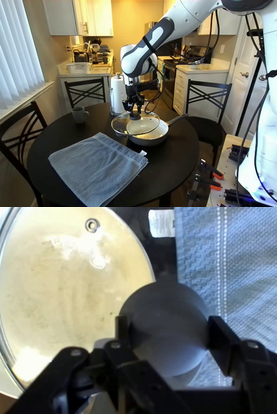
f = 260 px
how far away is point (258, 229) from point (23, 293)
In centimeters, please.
32.9
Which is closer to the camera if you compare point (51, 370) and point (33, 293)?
point (51, 370)
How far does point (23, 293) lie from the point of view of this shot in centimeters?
35.0
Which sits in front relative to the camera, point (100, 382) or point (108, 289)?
point (100, 382)
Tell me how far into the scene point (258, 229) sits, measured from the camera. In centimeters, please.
35.0
